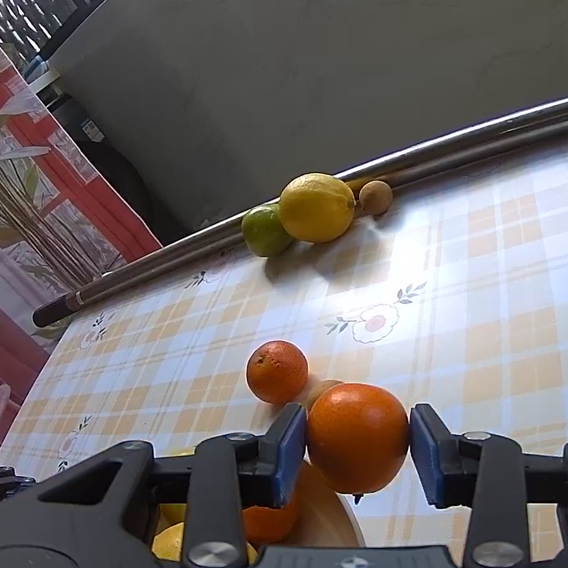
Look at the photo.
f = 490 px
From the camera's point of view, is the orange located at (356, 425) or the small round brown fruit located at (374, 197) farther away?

the small round brown fruit

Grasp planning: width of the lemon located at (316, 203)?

about 0.060 meters

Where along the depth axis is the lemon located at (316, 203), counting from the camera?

about 0.364 meters

